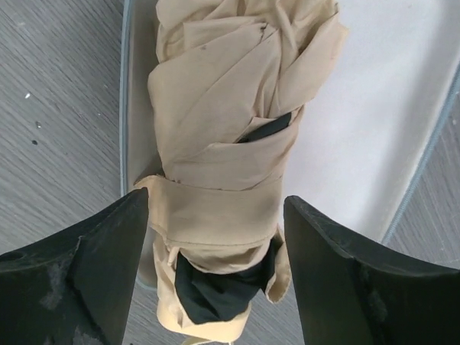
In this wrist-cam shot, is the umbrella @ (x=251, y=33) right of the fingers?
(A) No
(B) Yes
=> (B)
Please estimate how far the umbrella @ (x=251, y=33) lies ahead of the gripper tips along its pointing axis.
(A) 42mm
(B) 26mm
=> (B)
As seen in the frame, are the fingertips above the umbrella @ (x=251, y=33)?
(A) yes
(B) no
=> (B)
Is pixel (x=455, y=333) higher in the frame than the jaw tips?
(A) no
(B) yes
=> (A)
